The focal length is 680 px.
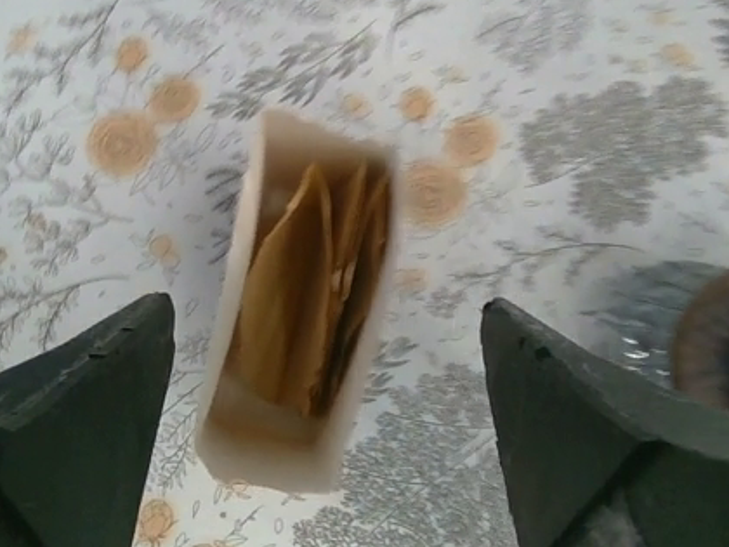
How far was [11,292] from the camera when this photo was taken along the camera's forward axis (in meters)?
0.369

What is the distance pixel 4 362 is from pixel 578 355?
34.6 cm

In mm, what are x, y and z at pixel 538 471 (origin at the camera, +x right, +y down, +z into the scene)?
(28, 32, 112)

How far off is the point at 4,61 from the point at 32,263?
0.124 m

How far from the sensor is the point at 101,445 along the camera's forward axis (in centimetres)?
10.4

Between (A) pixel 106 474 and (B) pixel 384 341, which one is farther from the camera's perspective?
(B) pixel 384 341

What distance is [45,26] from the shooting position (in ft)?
1.275

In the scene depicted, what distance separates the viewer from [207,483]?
14.41 inches

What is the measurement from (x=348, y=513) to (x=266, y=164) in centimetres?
20.2

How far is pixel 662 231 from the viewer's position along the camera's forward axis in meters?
0.402

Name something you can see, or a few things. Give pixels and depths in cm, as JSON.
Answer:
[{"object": "open filter box", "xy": [295, 308], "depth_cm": 27.6}]

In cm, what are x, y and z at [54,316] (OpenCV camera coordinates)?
(-17.2, 2.4, 37.0)

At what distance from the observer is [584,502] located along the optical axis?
3.69 inches

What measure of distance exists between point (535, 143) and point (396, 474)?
0.206 m

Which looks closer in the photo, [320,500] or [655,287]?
[320,500]

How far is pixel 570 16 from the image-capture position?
41.5 centimetres

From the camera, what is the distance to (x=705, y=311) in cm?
28.8

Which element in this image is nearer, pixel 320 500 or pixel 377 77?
pixel 320 500
